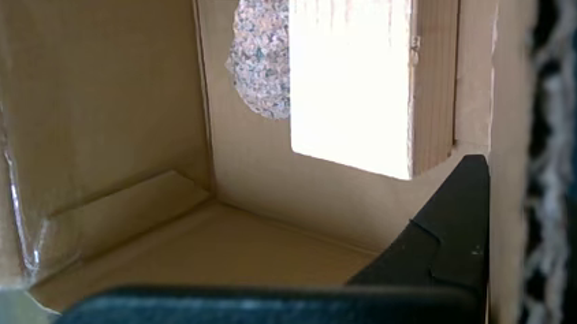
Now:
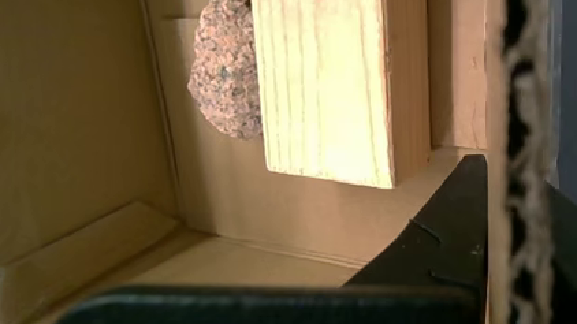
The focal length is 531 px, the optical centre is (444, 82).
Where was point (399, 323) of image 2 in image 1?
on the gripper
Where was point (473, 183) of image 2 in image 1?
on the gripper
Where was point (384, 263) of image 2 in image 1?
on the gripper
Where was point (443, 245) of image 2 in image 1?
on the gripper
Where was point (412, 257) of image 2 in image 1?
on the gripper
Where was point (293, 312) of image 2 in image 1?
on the gripper
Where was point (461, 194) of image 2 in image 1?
on the gripper
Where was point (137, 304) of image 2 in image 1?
on the gripper
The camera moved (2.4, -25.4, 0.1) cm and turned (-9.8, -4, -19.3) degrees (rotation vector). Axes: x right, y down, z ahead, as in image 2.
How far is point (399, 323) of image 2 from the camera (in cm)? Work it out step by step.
Same point in image 1: it moves with the camera, so can't triangulate
Depth ≈ 3.4 cm
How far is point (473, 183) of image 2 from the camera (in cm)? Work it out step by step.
Same point in image 1: it moves with the camera, so can't triangulate
Depth ≈ 8.9 cm
